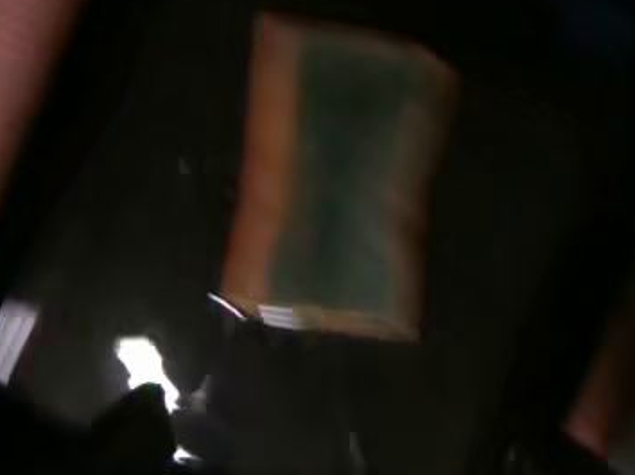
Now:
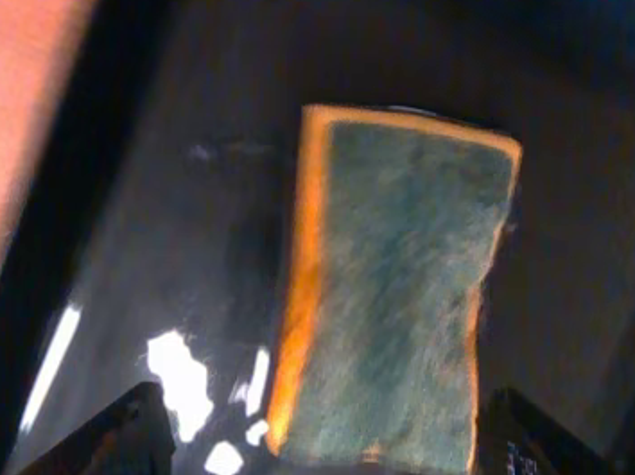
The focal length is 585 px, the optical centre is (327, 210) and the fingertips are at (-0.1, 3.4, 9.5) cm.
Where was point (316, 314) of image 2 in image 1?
[273, 194]
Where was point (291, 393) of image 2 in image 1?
[260, 263]
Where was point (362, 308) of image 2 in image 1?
[312, 190]
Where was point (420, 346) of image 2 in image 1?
[361, 223]
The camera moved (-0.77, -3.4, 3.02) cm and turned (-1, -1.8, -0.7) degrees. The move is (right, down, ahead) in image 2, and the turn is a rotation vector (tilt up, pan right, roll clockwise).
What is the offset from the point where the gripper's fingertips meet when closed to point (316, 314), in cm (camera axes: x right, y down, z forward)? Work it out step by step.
In image 1: (273, 194)
Lens distortion: small
Without the rotation = (273, 194) rotated by (1, 1.8, 0.7) degrees = (292, 183)
Disparity in y = 183 - 314 = -131 px
Pixels from centre = 183 - 210 = -27 px
Depth = (focal length * move down - pixels from centre * move ahead) / disparity = (585 * (-3.4) - (-27) * 3.02) / (-131) = (-1989 - (-81.54)) / (-131) = -1907.46 / (-131) = 14.6 cm
Right of the camera = (x - centre x) * depth / focal length = (316 - 327) * 14.6 / 585 = -0.3 cm
Down from the camera = (y - centre y) * depth / focal length = (314 - 210) * 14.6 / 585 = 2.6 cm
Offset = (right, down, depth) - fingertips = (-0.3, 2.6, 14.6) - (-0.1, 3.4, 9.5) = (-0.2, -0.8, 5.1) cm
Would the fingertips close on that exact spot? no
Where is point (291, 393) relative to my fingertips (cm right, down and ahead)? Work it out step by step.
In image 1: (260, 263)
Lens distortion: small
Without the rotation = (260, 263) rotated by (1, 1.8, 0.7) degrees = (278, 252)
Disparity in y = 252 - 393 = -141 px
Pixels from centre = 252 - 210 = 42 px
Depth = (focal length * move down - pixels from centre * move ahead) / disparity = (585 * (-3.4) - 42 * 3.02) / (-141) = (-1989 - 126.84) / (-141) = -2115.84 / (-141) = 15.0 cm
Right of the camera = (x - centre x) * depth / focal length = (291 - 327) * 15.0 / 585 = -0.9 cm
Down from the camera = (y - centre y) * depth / focal length = (393 - 210) * 15.0 / 585 = 4.7 cm
Offset = (right, down, depth) - fingertips = (-0.9, 4.7, 15.0) - (-0.1, 3.4, 9.5) = (-0.8, 1.3, 5.5) cm
Would the fingertips close on that exact spot? no
